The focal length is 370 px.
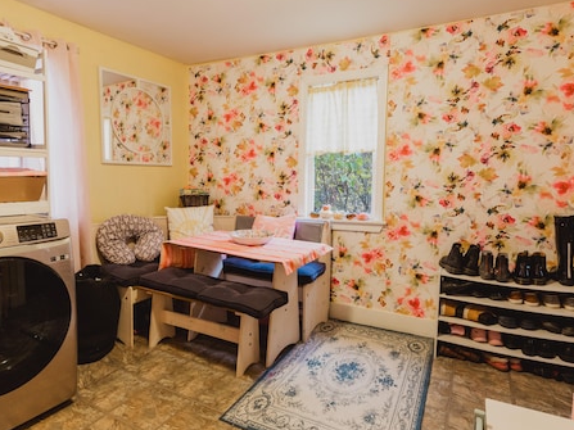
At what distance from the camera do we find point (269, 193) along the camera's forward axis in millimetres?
3480

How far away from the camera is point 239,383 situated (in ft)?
7.20

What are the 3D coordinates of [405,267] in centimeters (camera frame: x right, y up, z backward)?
(94, -42, -297)

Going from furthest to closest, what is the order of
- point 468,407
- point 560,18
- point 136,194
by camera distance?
point 136,194 → point 560,18 → point 468,407

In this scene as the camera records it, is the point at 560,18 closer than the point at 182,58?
Yes

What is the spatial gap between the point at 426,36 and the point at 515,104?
0.81m

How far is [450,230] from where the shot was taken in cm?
281

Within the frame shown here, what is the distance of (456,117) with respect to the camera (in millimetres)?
2732

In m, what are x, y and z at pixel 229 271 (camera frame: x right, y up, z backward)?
(-0.47, -0.45, -2.92)

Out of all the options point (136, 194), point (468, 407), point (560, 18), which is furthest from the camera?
point (136, 194)

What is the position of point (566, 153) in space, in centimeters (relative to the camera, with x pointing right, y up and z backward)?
(184, 41, -247)

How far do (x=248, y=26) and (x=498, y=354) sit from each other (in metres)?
2.92

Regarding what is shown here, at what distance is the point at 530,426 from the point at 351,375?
1606 mm

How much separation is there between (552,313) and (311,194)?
195cm

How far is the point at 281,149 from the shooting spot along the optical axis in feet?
11.1

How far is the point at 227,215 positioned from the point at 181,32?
169 cm

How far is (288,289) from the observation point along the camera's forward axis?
2502 mm

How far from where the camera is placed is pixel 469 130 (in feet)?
8.87

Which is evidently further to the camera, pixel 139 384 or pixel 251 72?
pixel 251 72

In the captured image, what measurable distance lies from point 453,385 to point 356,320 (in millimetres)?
1011

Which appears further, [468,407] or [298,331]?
[298,331]

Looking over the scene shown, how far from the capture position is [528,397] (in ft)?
7.08

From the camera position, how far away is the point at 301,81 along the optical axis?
3.24 meters
